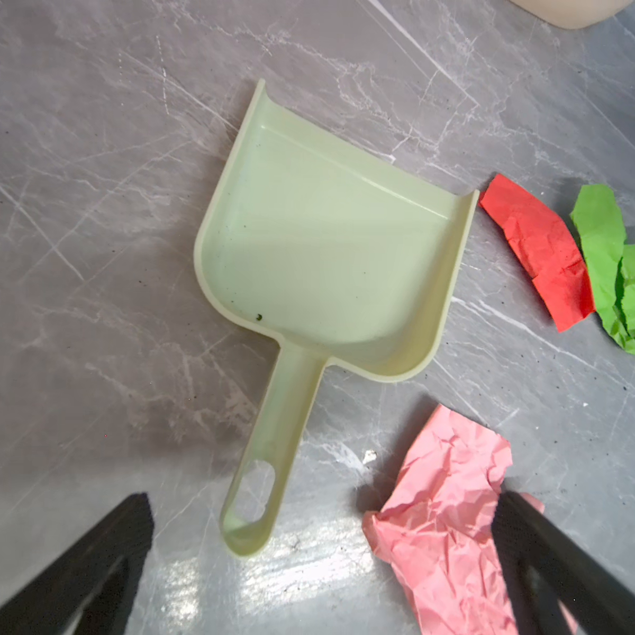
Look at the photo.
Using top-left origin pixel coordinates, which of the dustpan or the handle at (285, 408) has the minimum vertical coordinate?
the dustpan
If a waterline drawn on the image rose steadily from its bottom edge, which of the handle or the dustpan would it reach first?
the handle
